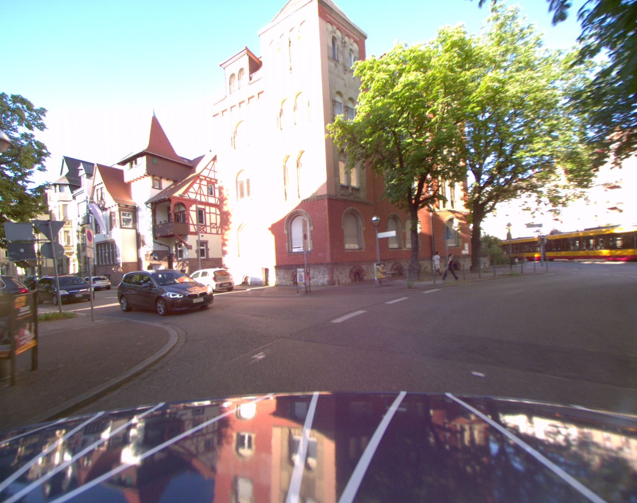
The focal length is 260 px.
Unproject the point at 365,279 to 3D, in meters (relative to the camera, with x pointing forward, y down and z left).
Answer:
(16.78, 1.82, -3.07)

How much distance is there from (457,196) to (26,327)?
26.0 meters

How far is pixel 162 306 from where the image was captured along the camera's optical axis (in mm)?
8588

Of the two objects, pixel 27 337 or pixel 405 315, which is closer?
pixel 27 337

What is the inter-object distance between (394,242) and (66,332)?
18.2m

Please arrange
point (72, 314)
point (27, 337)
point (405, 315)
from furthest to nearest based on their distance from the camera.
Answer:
point (72, 314), point (405, 315), point (27, 337)

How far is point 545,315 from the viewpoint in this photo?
6.73 m

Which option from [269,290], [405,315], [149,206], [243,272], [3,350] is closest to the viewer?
[3,350]

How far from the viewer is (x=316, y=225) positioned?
15480mm

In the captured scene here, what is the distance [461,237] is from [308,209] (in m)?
14.7

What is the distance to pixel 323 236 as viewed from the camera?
15282mm

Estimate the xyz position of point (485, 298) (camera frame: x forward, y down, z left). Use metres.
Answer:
(9.46, 1.74, -6.19)

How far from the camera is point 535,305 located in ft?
26.0

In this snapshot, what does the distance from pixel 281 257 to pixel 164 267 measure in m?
19.2

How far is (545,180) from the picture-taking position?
54.7ft

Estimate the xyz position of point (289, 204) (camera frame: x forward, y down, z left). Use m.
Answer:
(16.48, -2.99, 1.81)

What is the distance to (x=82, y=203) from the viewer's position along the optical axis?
3285 cm

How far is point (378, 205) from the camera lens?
18433 mm

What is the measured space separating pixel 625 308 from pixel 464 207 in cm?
1429

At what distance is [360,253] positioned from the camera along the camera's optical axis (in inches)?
658

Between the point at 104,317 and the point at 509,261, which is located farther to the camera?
the point at 509,261

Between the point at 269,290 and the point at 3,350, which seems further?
the point at 269,290

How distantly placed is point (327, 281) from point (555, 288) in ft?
34.7
